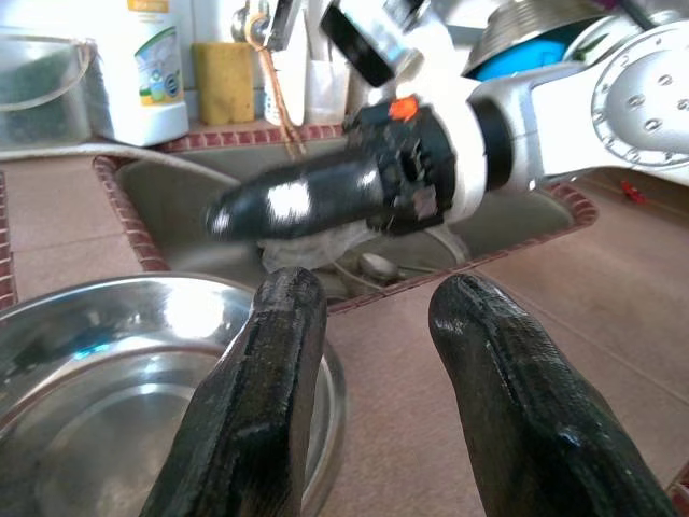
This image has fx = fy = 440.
* **point-to-point distance the spot at pixel (96, 319)–the bowl at (98, 378) (millimeters):** 24
* **the bowl at (98, 378) observed depth (millimeters):** 174
* **extra depth of the spot at pixel (307, 27) over the spot at pixel (410, 458) (millimeters):** 342
* **the spot at pixel (329, 473) depth from viewpoint (millimeters):** 140
